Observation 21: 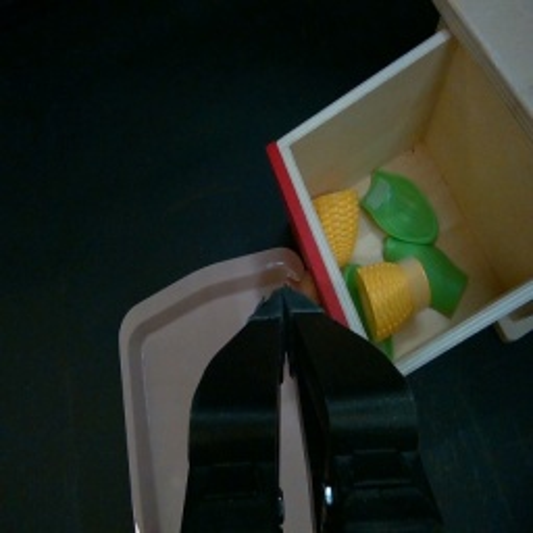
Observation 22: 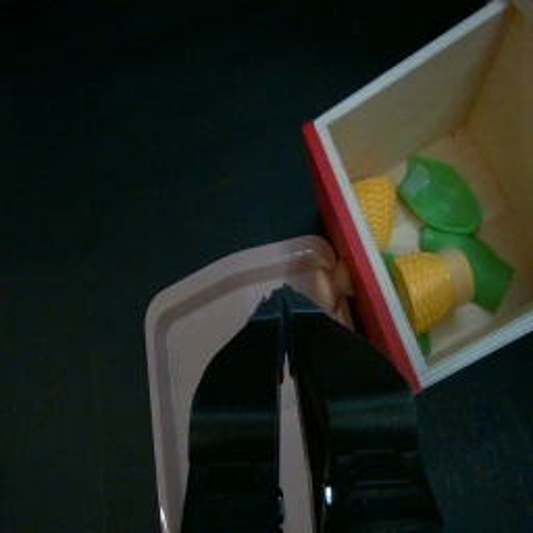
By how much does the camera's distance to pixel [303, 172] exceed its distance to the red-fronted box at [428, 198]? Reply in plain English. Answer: The additional distance from the camera to pixel [303, 172], beyond the red-fronted box at [428, 198], is 1.9 inches.
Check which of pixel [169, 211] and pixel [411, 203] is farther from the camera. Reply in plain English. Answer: Of pixel [169, 211] and pixel [411, 203], the more remote from the camera is pixel [169, 211].
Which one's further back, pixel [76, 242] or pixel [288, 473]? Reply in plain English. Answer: In this photo, of pixel [76, 242] and pixel [288, 473], the more distant one is pixel [76, 242].
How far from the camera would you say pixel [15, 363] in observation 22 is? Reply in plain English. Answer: From where the picture was taken, pixel [15, 363] in observation 22 is about 11.4 inches away.
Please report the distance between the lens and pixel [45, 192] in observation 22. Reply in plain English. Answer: Along the camera's viewing axis, pixel [45, 192] in observation 22 is 12.8 inches out.
